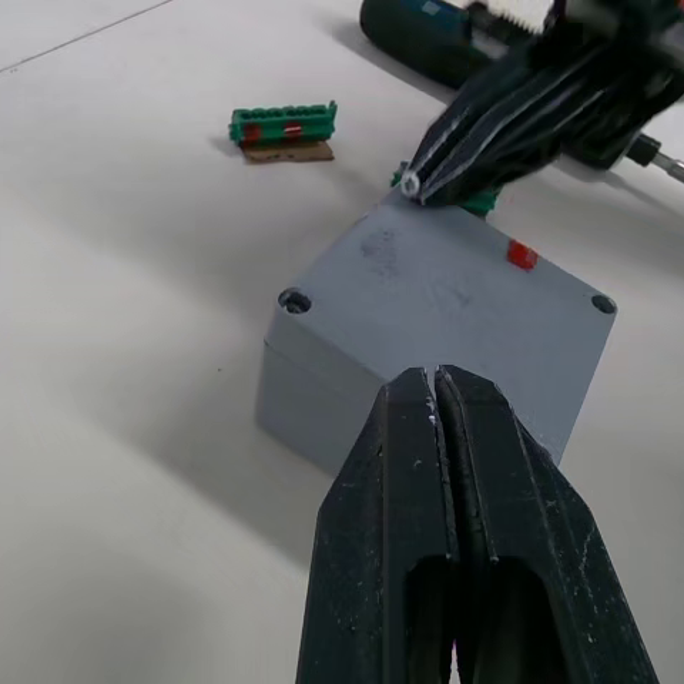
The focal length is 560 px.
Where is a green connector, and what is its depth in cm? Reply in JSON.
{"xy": [281, 124], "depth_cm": 24.8}
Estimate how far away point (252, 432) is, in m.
0.17
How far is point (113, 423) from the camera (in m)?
0.16
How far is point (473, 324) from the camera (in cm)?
14.4
